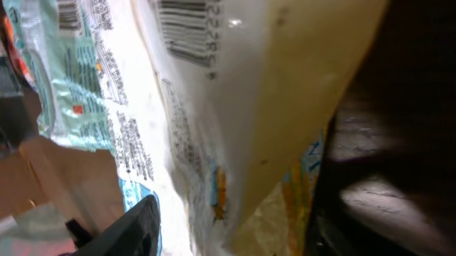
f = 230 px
For alignment with the black printed barcode seen at (68, 11), the direction of travel is left.
The approach depth from the fingertips to the black printed barcode seen at (68, 11) is about 68 mm.
The forward offset of the teal packet seen at (53, 39) from the gripper's fingertips along the gripper's axis is 67 mm.
In this image, the teal packet seen at (53, 39) sits on the gripper's left.
Looking through the wrist camera, the vertical separation between the gripper's forward line and the teal packet seen at (53, 39) is 62 mm up.
